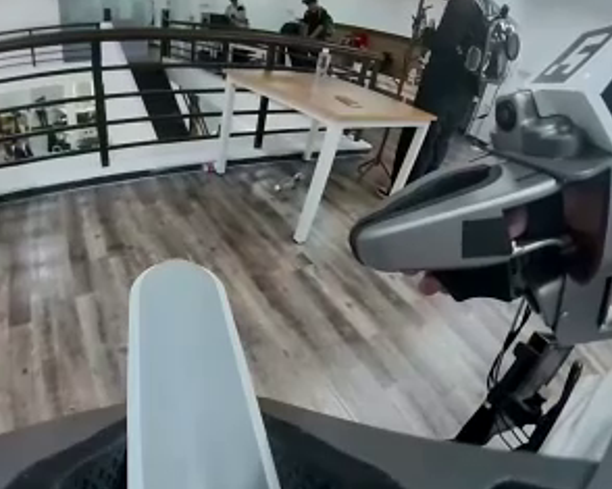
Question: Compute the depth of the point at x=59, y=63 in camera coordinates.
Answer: 4.33 meters or so.

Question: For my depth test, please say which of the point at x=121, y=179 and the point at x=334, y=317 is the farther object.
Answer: The more distant is the point at x=121, y=179.

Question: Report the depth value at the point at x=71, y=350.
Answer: I'd estimate 0.91 meters.

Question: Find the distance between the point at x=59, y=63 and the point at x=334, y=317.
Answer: Around 6.79 meters, point to point.

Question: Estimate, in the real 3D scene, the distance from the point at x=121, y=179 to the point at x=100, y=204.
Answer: 0.32 meters

